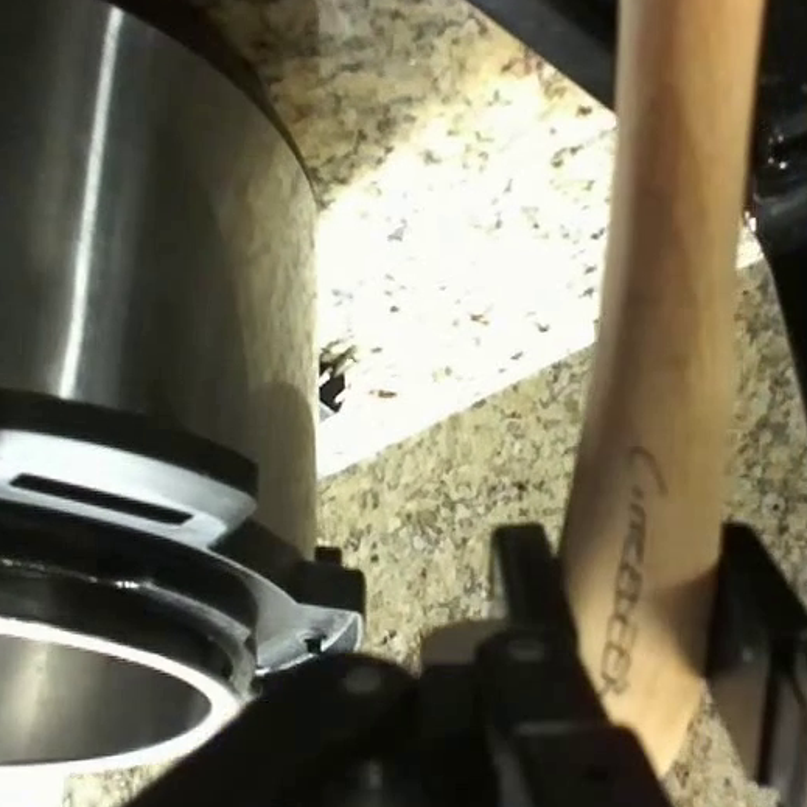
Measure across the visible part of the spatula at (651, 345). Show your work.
Real size ≈ 1.9 cm
Opposite edges: (597, 340), (734, 353)
Size in pixels = √((734 - 597)² + (353 - 340)²) = 138 px
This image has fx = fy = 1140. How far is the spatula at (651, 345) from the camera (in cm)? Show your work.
Depth = focal length × real size / size in pixels = 1140 × 1.9 / 138 = 15.7 cm
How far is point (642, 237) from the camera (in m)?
0.16
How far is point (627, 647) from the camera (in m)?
0.15
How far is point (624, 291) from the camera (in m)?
0.16
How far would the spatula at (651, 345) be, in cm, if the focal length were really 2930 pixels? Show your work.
Depth = focal length × real size / size in pixels = 2930 × 1.9 / 138 = 40.3 cm
